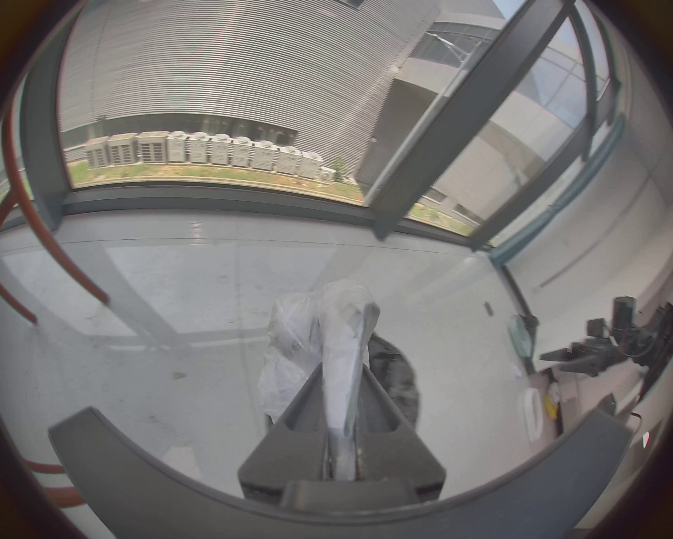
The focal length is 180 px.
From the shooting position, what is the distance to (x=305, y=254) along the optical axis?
64.9 centimetres

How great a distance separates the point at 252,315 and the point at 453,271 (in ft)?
4.143

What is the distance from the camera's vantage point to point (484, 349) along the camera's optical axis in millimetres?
861

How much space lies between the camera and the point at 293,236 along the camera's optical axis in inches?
26.35

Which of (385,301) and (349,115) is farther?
(385,301)

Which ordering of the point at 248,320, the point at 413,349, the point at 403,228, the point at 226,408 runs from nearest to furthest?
the point at 226,408 → the point at 248,320 → the point at 413,349 → the point at 403,228

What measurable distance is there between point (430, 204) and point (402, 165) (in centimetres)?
42.3

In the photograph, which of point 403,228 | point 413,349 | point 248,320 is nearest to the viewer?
point 248,320

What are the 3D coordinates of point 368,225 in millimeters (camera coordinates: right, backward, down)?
(166, -933, -231)

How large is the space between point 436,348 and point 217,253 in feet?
2.962

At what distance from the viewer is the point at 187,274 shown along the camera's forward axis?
1.365ft

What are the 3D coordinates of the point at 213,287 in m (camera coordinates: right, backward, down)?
(-0.337, -0.437, 0.049)

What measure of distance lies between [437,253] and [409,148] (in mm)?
753

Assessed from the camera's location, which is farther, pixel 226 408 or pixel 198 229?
pixel 198 229

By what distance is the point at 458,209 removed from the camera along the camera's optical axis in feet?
3.789

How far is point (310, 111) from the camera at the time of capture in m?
0.459

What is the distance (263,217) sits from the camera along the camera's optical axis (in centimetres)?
65.4

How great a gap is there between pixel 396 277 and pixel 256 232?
0.622 m

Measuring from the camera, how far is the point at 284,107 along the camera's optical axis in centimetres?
42.3

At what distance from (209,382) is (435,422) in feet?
2.407

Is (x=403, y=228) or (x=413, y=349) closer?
(x=413, y=349)

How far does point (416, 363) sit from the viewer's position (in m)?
0.605

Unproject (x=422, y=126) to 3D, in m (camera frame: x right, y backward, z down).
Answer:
(0.353, -0.589, -0.590)
